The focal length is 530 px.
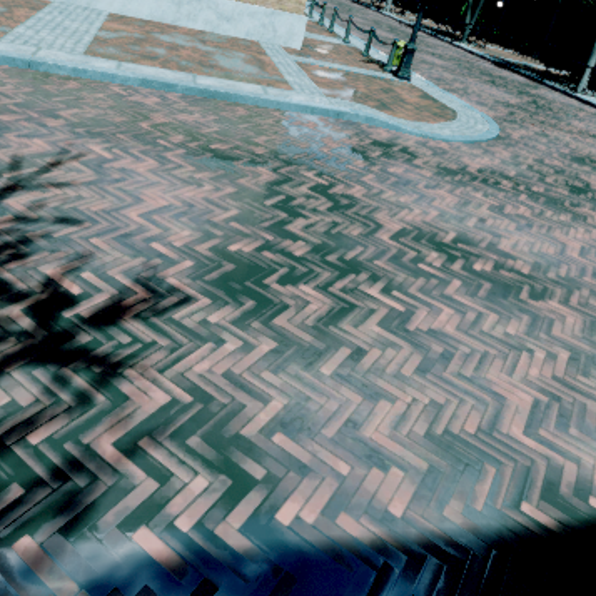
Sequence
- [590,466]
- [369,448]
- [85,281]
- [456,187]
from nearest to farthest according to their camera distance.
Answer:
[369,448] → [590,466] → [85,281] → [456,187]

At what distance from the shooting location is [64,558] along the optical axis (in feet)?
8.00

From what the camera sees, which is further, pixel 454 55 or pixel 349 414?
pixel 454 55

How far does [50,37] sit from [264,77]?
3.92 m

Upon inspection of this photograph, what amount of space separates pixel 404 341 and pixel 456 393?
1.82 ft

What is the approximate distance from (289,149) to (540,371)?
14.6 feet

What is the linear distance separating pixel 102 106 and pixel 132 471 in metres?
5.77

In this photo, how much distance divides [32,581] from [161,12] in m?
13.4

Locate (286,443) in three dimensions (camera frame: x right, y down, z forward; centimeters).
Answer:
(-7, 79, 317)

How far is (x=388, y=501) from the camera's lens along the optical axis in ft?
9.91

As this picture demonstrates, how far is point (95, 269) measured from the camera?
4.06 m

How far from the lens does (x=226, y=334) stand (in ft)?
12.5

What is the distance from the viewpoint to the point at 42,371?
10.5 ft

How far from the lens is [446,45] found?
24.9 m

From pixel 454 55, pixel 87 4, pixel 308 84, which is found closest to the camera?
pixel 308 84

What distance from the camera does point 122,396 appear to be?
10.4 feet

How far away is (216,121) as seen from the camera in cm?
756

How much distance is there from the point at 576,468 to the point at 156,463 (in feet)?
8.37

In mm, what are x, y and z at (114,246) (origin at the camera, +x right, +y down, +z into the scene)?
(-1504, -443, 4367)

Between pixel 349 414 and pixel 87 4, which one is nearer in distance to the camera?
pixel 349 414

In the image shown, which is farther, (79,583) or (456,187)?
(456,187)

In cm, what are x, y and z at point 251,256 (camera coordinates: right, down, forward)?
(-41, -39, 471)

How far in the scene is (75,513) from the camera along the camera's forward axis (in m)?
2.60
